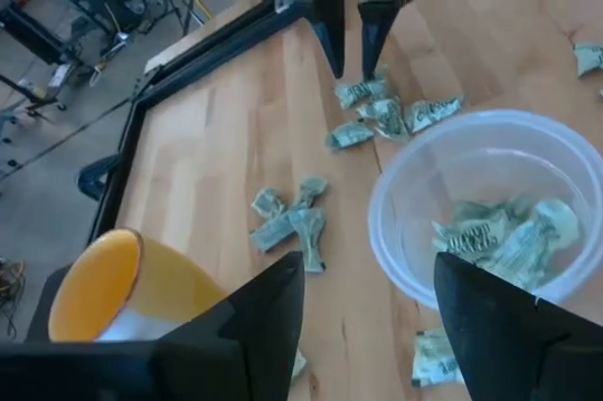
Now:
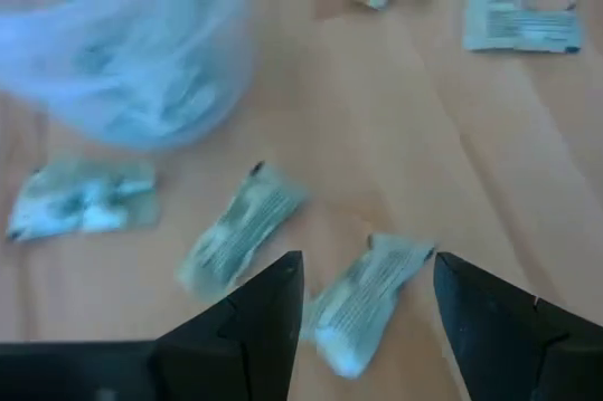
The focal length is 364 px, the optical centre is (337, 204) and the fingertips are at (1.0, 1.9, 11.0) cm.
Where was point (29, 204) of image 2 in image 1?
[425, 361]
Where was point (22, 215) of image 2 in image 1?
[421, 368]
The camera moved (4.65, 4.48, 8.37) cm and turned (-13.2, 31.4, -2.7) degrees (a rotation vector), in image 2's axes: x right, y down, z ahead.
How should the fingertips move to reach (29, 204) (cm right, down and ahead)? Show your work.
In image 1: (425, 361)
Lens distortion: small
With the camera's turn undone = (425, 361) rotated by (13.2, -31.4, 2.7) degrees = (215, 269)
Parallax in x = 215 - 29 = 186 px
Pixels from centre = 215 - 337 = -122 px
Depth = (focal length * move right - pixels from centre * move ahead) / parallax = (364 * 4.65 - (-122) * 8.37) / 186 = (1692.6 - (-1021.14)) / 186 = 2713.74 / 186 = 14.6 cm
Right of the camera ≈ -12.6 cm
Down from the camera ≈ 0.0 cm
From the fingertips = (right, down, depth) - fingertips = (-12.6, 0.0, 14.6) - (1.0, 1.9, 11.0) = (-13.6, -1.9, 3.6) cm
Between the fingers? no
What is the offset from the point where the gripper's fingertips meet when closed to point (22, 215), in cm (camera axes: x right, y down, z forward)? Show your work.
In image 1: (421, 368)
Lens distortion: small
With the camera's turn undone = (421, 368) rotated by (13.2, -31.4, 2.7) degrees = (211, 276)
Parallax in x = 211 - 22 = 189 px
Pixels from centre = 211 - 337 = -126 px
Depth = (focal length * move right - pixels from centre * move ahead) / parallax = (364 * 4.65 - (-126) * 8.37) / 189 = (1692.6 - (-1054.62)) / 189 = 2747.22 / 189 = 14.5 cm
Right of the camera ≈ -12.7 cm
Down from the camera ≈ 0.4 cm
From the fingertips = (right, down, depth) - fingertips = (-12.7, 0.4, 14.5) - (1.0, 1.9, 11.0) = (-13.7, -1.5, 3.5) cm
Between the fingers? no
